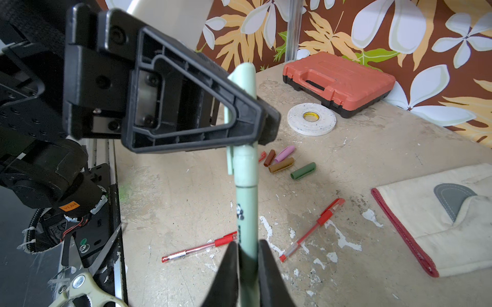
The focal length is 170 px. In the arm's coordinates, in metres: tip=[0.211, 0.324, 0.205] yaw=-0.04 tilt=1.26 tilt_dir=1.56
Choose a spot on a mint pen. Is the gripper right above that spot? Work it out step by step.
Mint pen: at (246, 209)
Where the gripper would land: (243, 251)
Error right in the picture ~ 0.003 m
Error up in the picture ~ 0.011 m
Picture right, in the arm's axes = (cos(yaw), sin(yaw)) = (cos(-0.04), sin(-0.04)) = (0.999, -0.040)
Picture up, in the arm's axes = (-sin(yaw), cos(yaw)) = (0.040, 0.999)
Move = error right * picture right + error up * picture up = 0.003 * (0.999, -0.040) + 0.011 * (0.040, 0.999) = (0.003, 0.011) m
Target = tip + move = (0.211, 0.324) + (0.003, 0.011) = (0.214, 0.335) m
Length of the move = sqrt(0.003**2 + 0.011**2) = 0.011 m
Lined up (within 0.02 m)? 0.011 < 0.02, so yes
